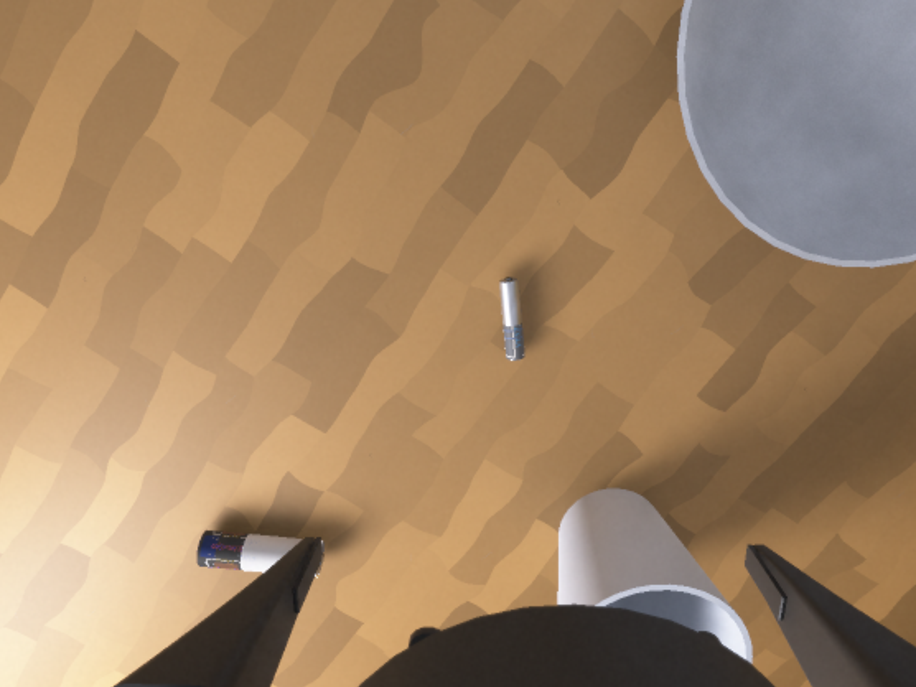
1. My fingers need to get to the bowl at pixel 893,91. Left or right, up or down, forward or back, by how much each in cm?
right by 19.0 cm, then up by 11.1 cm, then forward by 22.8 cm
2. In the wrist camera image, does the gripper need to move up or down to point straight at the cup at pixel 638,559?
down
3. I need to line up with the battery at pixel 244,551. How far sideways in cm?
left by 15.3 cm
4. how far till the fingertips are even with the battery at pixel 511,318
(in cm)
approximately 22.1 cm
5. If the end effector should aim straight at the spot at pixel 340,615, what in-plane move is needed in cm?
left by 10.6 cm, then down by 20.2 cm
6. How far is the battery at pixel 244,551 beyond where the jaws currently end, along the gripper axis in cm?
approximately 21.4 cm
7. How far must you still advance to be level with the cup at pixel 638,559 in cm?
approximately 15.2 cm
